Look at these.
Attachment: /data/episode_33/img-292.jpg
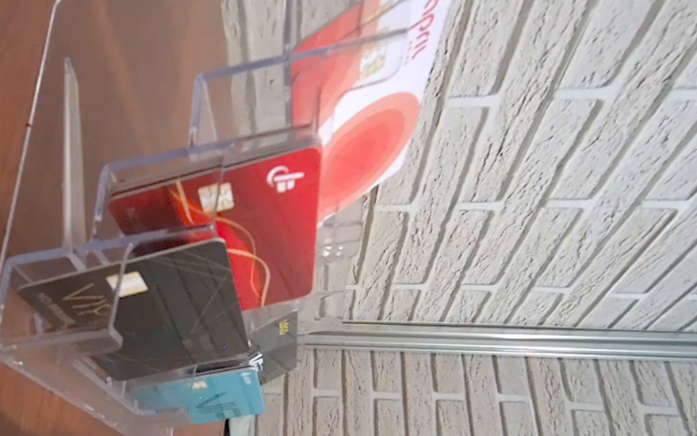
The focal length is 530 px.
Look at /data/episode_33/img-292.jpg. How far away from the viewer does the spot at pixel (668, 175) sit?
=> about 0.715 meters
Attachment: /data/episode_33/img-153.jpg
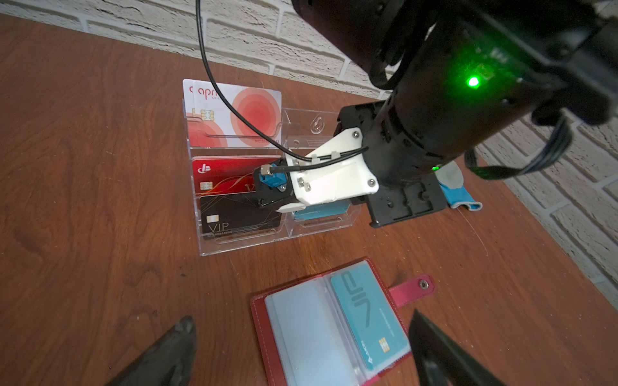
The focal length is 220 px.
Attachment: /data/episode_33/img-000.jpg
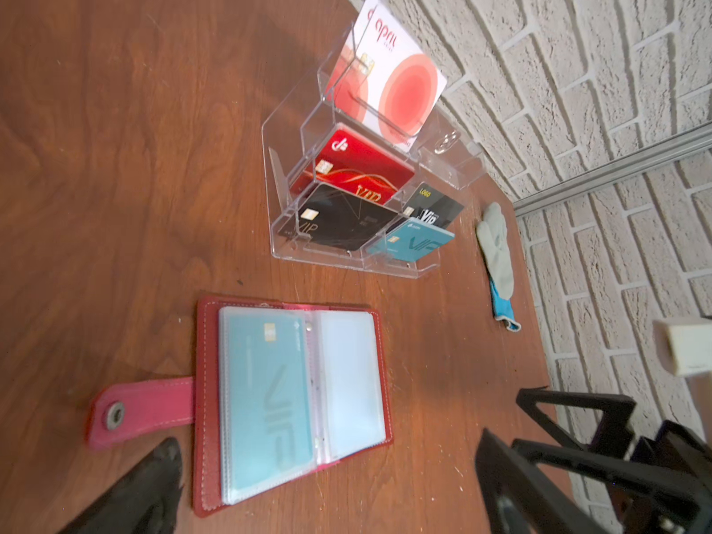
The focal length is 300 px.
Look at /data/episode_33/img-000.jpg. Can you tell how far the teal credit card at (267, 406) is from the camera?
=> about 0.170 meters
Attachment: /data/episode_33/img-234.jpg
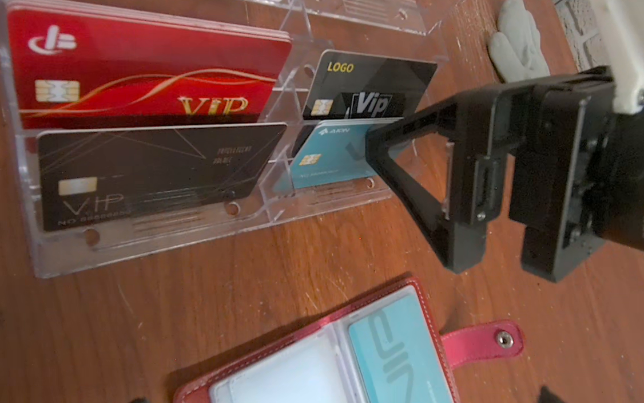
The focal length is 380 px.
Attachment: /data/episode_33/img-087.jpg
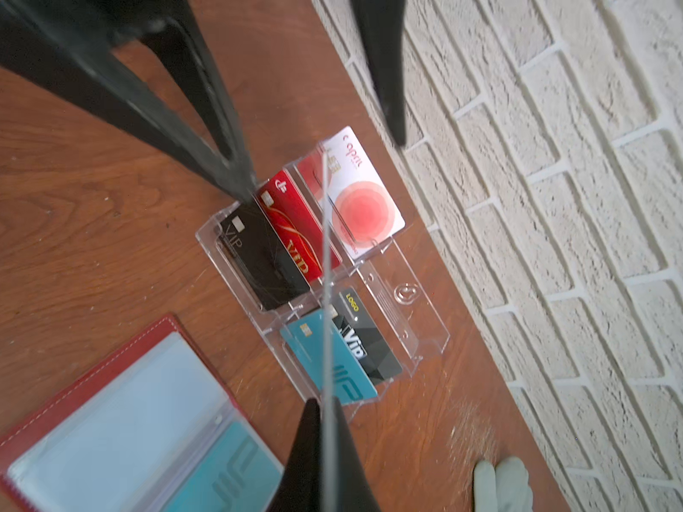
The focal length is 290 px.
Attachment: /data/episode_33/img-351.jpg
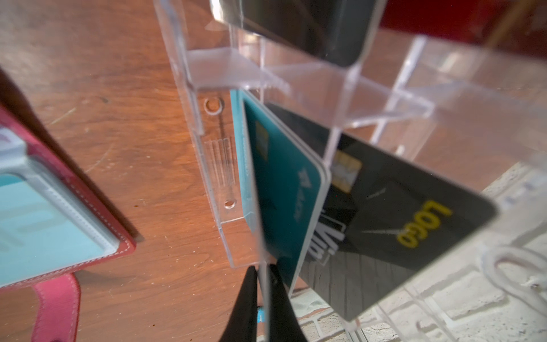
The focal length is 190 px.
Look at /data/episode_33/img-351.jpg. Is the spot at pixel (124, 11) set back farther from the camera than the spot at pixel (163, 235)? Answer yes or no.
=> no
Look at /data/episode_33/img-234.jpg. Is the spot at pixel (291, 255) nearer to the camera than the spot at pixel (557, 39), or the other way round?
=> the spot at pixel (291, 255)
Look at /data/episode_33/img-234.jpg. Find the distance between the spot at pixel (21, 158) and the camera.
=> about 0.122 meters
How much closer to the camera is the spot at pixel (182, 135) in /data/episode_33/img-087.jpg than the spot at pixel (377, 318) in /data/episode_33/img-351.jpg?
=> 0.399 meters
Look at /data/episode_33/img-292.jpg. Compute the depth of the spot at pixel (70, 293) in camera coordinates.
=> about 0.126 meters
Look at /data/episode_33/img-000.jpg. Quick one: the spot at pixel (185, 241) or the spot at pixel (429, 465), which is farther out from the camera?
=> the spot at pixel (429, 465)
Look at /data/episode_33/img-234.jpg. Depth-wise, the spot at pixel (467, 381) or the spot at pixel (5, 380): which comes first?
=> the spot at pixel (5, 380)
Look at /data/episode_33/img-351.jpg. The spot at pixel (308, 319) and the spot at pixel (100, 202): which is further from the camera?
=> the spot at pixel (308, 319)
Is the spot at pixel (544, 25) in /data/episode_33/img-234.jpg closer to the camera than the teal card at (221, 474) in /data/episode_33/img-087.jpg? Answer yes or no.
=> no
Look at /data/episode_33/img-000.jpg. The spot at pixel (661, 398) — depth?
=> about 0.587 meters
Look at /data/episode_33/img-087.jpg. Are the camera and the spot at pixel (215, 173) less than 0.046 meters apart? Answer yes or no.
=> no
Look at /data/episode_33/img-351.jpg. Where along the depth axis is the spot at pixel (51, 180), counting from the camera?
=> about 0.074 meters
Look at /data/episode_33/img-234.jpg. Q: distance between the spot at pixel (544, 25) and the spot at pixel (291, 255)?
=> about 0.583 meters
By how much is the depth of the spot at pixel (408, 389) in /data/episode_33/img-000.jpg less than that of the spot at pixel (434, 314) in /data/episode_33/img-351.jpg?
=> 0.101 meters
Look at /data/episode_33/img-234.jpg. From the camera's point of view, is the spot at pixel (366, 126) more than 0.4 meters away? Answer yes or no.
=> no
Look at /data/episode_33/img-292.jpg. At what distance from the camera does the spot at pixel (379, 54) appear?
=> about 0.176 meters
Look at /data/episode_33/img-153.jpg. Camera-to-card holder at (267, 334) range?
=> about 0.196 meters
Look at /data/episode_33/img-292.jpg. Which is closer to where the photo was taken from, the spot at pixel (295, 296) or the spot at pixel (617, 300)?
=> the spot at pixel (295, 296)
